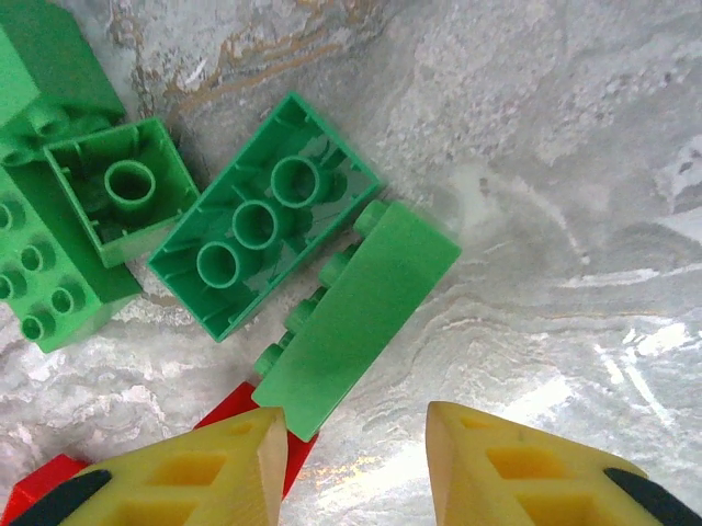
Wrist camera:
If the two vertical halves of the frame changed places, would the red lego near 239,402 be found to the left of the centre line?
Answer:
no
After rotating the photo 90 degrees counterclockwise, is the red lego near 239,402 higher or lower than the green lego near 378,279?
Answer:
lower
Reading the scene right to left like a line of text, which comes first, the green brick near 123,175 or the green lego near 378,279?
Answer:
the green lego
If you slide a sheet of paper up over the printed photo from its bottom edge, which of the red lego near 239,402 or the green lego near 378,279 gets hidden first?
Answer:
the red lego
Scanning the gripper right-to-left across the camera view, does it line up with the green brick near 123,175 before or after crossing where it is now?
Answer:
after
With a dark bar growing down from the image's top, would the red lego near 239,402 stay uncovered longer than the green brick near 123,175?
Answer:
yes
